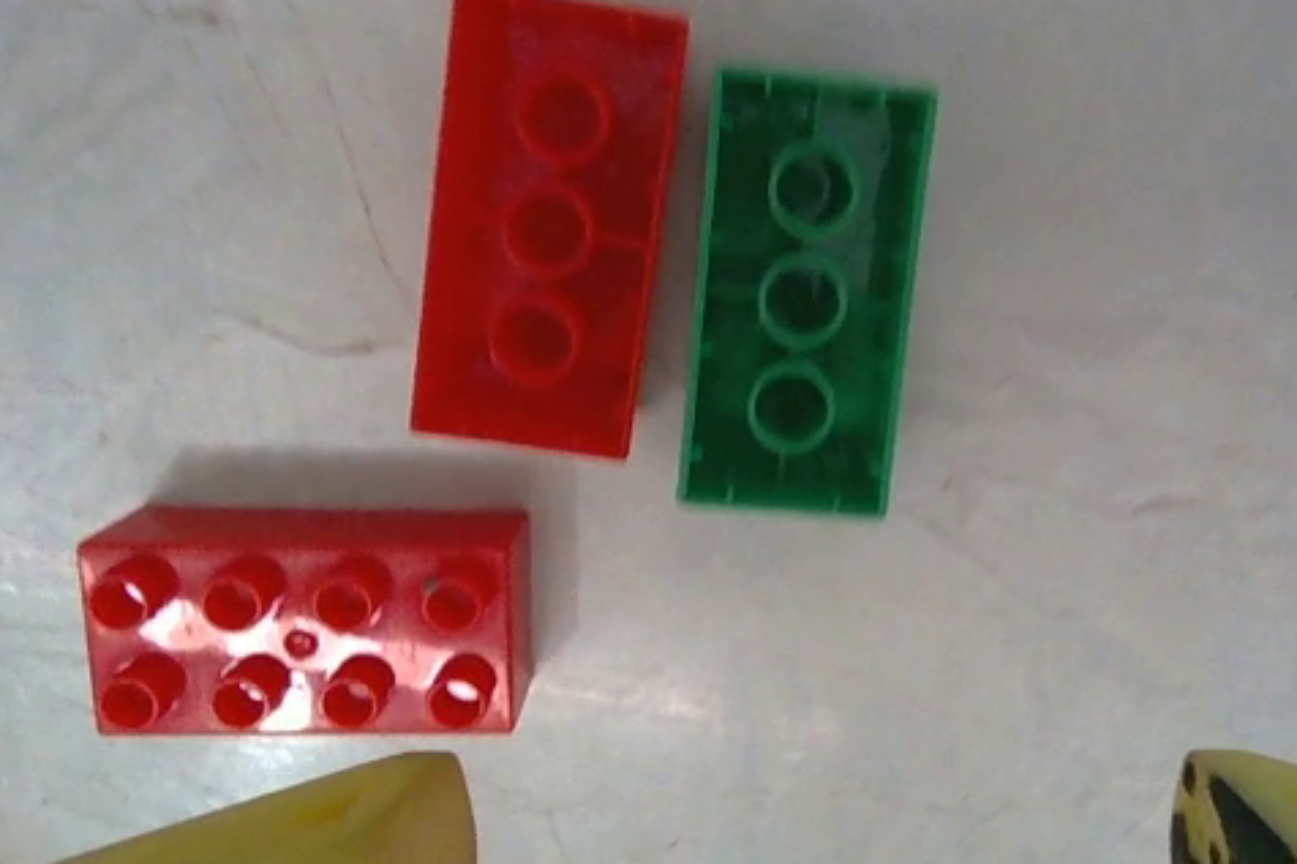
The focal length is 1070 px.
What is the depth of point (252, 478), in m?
0.176
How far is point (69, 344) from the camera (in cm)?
16.9
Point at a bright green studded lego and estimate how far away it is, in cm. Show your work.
Location: (813, 156)
Edges: (780, 508), (827, 77)
Apparent size = √((827 − 780)² + (508 − 77)²) = 434 px
Real size ≈ 6.3 cm
Distance = focal length × real size ÷ apparent size = 1070 × 6.3 ÷ 434 = 15.5 cm
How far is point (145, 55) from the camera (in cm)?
16.1
